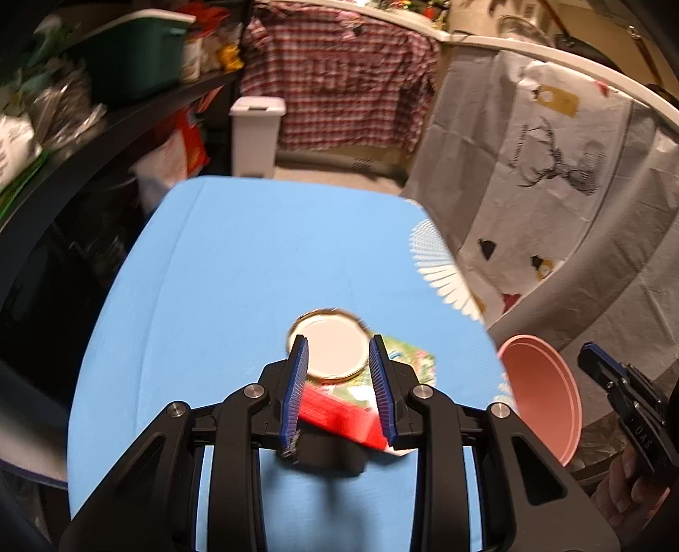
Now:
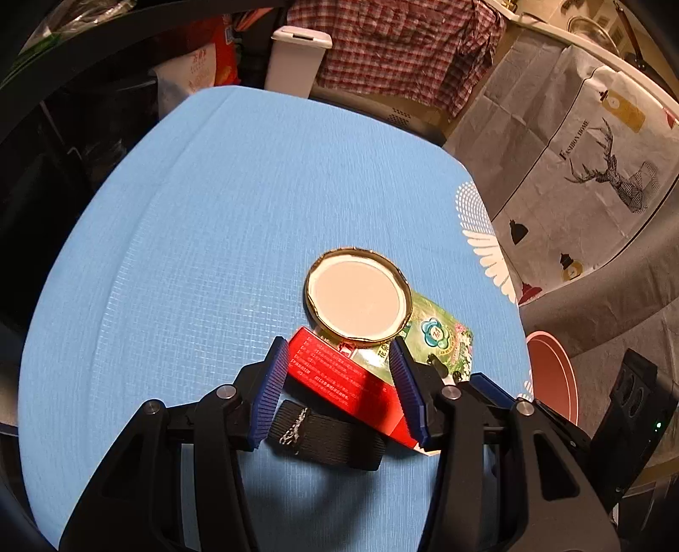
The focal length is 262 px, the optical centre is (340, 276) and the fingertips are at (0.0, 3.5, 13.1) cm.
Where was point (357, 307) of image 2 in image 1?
[329, 354]
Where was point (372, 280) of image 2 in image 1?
[338, 332]
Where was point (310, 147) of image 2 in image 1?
[277, 228]
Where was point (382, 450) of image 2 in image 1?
[365, 458]
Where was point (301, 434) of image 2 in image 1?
[295, 449]
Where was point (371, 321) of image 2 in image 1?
[341, 362]
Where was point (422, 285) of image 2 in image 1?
[384, 326]
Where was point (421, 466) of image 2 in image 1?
[404, 470]
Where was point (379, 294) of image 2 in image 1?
[345, 341]
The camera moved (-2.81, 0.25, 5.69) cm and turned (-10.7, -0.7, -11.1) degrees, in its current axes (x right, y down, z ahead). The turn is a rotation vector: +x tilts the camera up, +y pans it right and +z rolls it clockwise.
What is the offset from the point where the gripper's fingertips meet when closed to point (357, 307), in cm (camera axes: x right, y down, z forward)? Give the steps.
Match in image 1: (329, 354)
Lens distortion: small
Corrected for the turn = (329, 354) rotated by (10.7, 0.7, 11.1) degrees = (323, 300)
Parallax in x = 323 - 357 = -34 px
Pixels from centre = 323 - 340 = -17 px
Depth = (focal length * move right - pixels from centre * move ahead) / parallax = (262 * (-2.81) - (-17) * 5.69) / (-34) = (-736.22 - (-96.73)) / (-34) = -639.49 / (-34) = 18.8 cm
Right of the camera = (x - centre x) * depth / focal length = (357 - 340) * 18.8 / 262 = 1.2 cm
Down from the camera = (y - centre y) * depth / focal length = (307 - 276) * 18.8 / 262 = 2.2 cm
From the fingertips = (right, down, depth) - fingertips = (1.2, 2.2, 18.8) - (0.0, 3.5, 13.1) = (1.2, -1.3, 5.7) cm
Is that point where the fingertips would close? no
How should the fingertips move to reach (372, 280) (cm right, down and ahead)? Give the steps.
Match in image 1: (338, 332)
Lens distortion: small
Corrected for the turn = (338, 332) rotated by (10.7, 0.7, 11.1) degrees = (335, 281)
Parallax in x = 335 - 372 = -37 px
Pixels from centre = 335 - 340 = -5 px
Depth = (focal length * move right - pixels from centre * move ahead) / parallax = (262 * (-2.81) - (-5) * 5.69) / (-37) = (-736.22 - (-28.45)) / (-37) = -707.77 / (-37) = 19.1 cm
Right of the camera = (x - centre x) * depth / focal length = (372 - 340) * 19.1 / 262 = 2.3 cm
Down from the camera = (y - centre y) * depth / focal length = (280 - 276) * 19.1 / 262 = 0.3 cm
From the fingertips = (right, down, depth) - fingertips = (2.3, 0.3, 19.1) - (0.0, 3.5, 13.1) = (2.3, -3.2, 6.0) cm
Is that point where the fingertips would close? no
